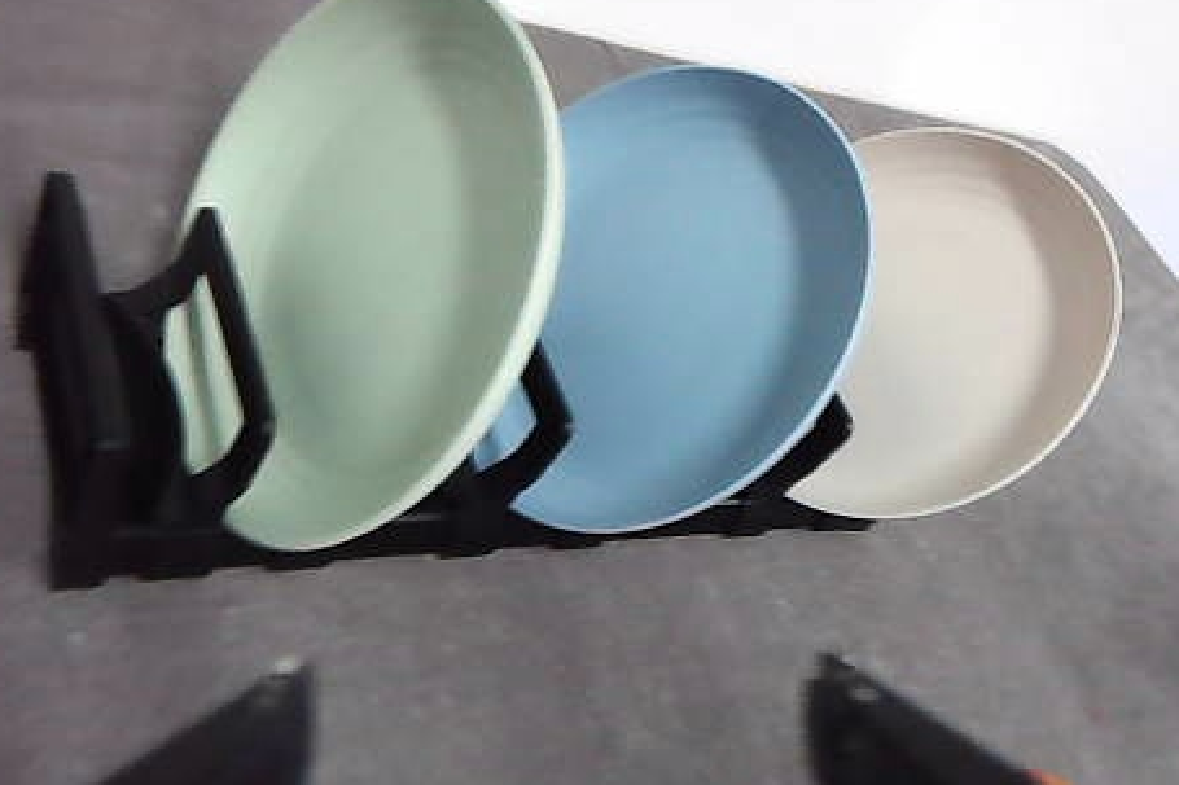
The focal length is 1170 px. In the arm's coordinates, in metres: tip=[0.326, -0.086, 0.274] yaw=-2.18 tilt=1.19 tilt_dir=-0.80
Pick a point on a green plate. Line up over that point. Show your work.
Green plate: pixel (379, 252)
Going straight down, the gripper lands: below the image
Offset right in the image ≈ -0.002 m
Offset up in the image ≈ 0.284 m
Image right, in the arm's axes = (cos(yaw), sin(yaw)) = (cos(-2.18), sin(-2.18)) = (-0.572, -0.820)
Image up, in the arm's axes = (-sin(yaw), cos(yaw)) = (0.820, -0.572)
Move = offset right × image right + offset up × image up = -0.002 × (-0.572, -0.820) + 0.284 × (0.820, -0.572) = (0.234, -0.161) m
Goal = tip + move = (0.326, -0.086) + (0.234, -0.161) = (0.560, -0.247) m
Distance to move = √(0.234² + (-0.161)²) = 0.284 m
Lined up already (within 0.02 m)? 0.284 ≥ 0.02, so no
